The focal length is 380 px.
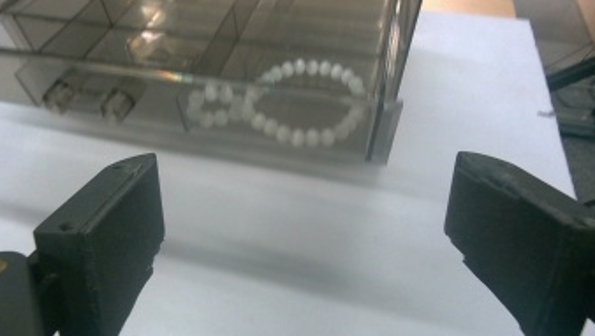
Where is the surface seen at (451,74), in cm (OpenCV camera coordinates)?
(11.5, -7.0, 29.4)

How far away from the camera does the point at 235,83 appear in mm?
127

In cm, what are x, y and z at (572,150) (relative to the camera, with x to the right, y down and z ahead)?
(85.1, -5.3, 122.5)

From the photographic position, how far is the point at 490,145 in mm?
247

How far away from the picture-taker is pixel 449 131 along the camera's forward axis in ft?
0.83

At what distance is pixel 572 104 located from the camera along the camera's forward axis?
4.400ft

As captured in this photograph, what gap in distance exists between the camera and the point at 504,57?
1.020ft

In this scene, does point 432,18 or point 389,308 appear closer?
point 389,308

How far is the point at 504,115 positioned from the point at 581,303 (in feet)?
0.72

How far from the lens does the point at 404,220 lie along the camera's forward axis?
20.7 centimetres

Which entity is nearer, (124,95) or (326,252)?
(124,95)

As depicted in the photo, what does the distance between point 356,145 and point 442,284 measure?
0.09m

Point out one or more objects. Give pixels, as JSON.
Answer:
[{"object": "box", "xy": [196, 37]}, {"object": "white bead bracelet", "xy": [289, 106]}]

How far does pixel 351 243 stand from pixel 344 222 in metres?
0.01

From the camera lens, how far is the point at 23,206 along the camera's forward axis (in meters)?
0.21

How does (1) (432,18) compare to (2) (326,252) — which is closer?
(2) (326,252)

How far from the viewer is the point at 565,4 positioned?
1.82m
